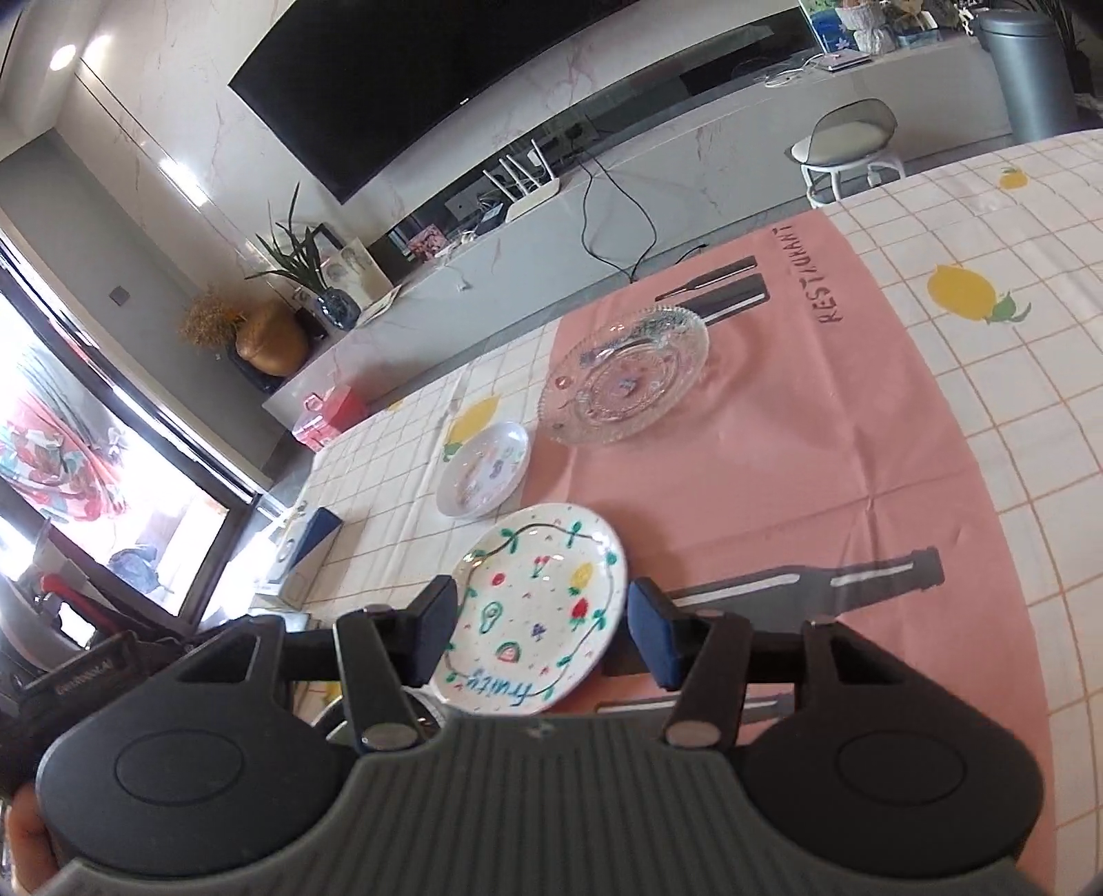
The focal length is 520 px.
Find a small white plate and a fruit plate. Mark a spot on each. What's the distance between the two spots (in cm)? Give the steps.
Small white plate: at (488, 468), depth: about 43.9 cm
Fruit plate: at (633, 368), depth: about 40.5 cm
Offset in the image plane: about 14.3 cm
Depth offset = 43.9 - 40.5 = 3.4 cm
Straight-line distance = sqrt(offset in the image plane^2 + depth offset^2) = sqrt(14.3^2 + 3.4^2) = 14.7 cm
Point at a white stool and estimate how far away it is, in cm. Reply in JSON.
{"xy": [852, 138], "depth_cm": 80.9}
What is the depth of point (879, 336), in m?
0.27
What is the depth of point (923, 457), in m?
0.21
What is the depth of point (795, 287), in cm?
34.8
